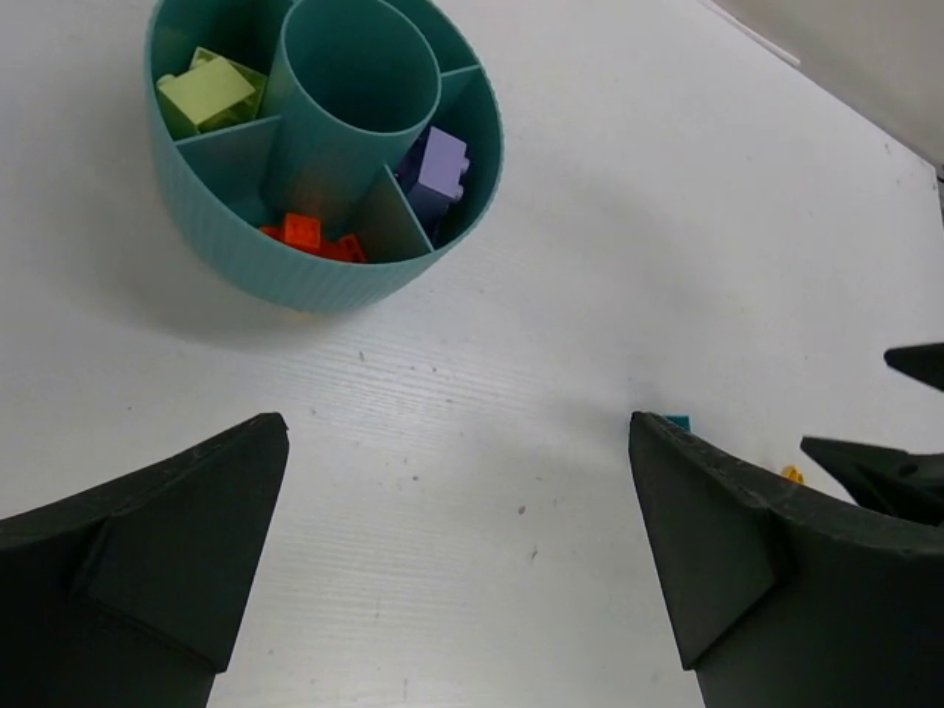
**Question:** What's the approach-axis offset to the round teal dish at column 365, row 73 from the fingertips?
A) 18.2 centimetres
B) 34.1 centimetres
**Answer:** A

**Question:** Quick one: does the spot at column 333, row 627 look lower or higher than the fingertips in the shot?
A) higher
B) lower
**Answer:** B

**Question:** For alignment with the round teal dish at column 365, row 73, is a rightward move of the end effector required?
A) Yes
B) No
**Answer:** B

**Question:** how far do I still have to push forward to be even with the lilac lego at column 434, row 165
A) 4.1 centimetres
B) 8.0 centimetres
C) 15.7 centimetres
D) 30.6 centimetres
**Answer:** C

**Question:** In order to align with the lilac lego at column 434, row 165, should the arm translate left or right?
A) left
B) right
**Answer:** A

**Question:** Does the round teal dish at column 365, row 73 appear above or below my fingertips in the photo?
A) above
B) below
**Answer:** A

